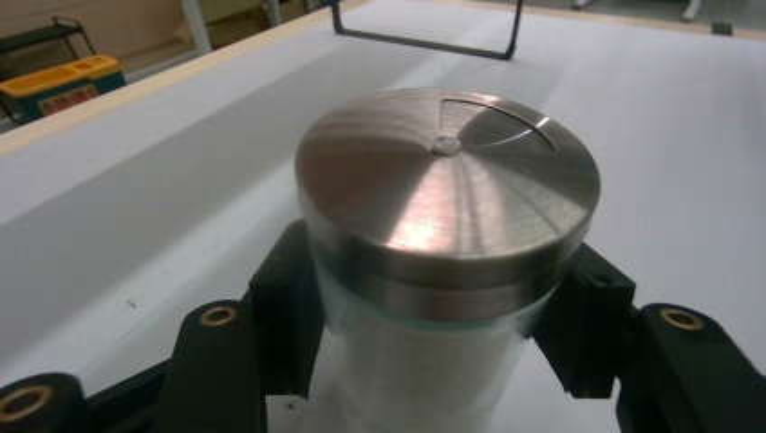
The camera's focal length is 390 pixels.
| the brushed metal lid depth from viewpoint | 2.6 inches |
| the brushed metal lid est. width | 1.9 inches |
